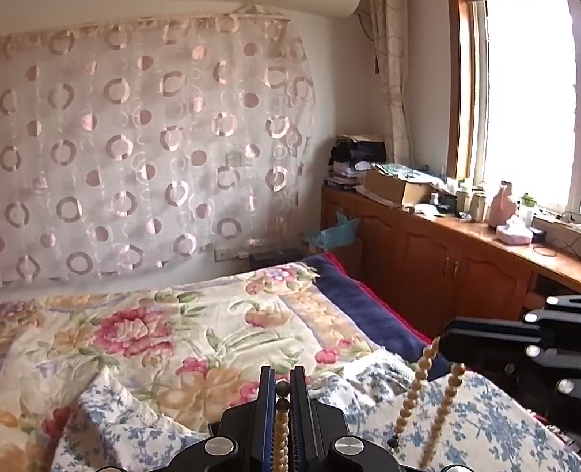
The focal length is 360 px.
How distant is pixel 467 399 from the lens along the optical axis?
43.4cm

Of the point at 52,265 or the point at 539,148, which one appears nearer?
the point at 539,148

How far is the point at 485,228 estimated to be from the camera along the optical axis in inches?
60.65

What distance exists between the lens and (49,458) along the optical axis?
519 millimetres

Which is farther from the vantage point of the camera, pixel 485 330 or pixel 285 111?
pixel 285 111

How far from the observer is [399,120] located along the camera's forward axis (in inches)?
83.22

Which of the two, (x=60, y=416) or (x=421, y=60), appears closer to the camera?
(x=60, y=416)

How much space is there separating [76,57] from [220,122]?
94.7cm

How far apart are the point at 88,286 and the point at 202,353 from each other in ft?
4.234

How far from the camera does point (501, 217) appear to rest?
1.461 m

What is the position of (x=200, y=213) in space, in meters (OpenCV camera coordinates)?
(-0.539, -0.141, 2.097)

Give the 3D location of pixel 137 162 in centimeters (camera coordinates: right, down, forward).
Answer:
(-84.8, -43.9, 184.3)

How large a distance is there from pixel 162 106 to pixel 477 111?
1.819 meters

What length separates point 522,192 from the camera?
1.453m

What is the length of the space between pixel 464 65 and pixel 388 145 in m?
0.734

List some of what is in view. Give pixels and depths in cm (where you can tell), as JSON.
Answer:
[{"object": "blue floral cloth", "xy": [513, 449], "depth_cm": 33.2}, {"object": "long pearl necklace", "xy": [279, 463]}, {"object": "floral quilt", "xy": [167, 334], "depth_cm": 106.9}]

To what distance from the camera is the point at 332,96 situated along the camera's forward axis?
2284 mm

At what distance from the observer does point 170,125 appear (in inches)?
73.79
